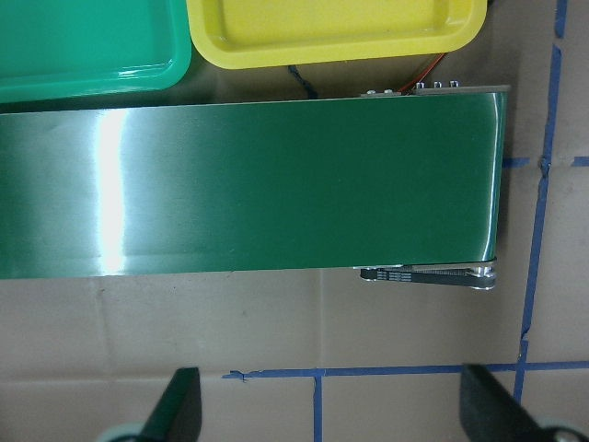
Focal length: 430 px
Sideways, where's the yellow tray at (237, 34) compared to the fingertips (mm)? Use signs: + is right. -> -68
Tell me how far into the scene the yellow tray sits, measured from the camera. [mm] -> 403
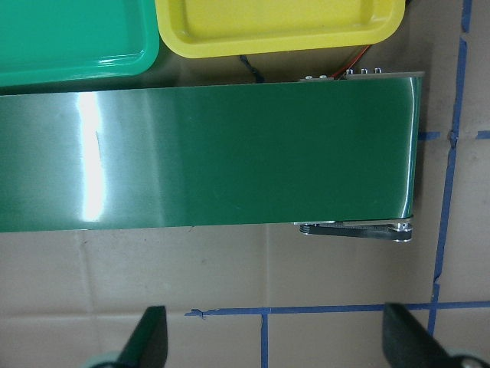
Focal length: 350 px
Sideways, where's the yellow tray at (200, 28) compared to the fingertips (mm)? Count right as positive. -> -66
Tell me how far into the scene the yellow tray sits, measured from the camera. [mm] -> 403
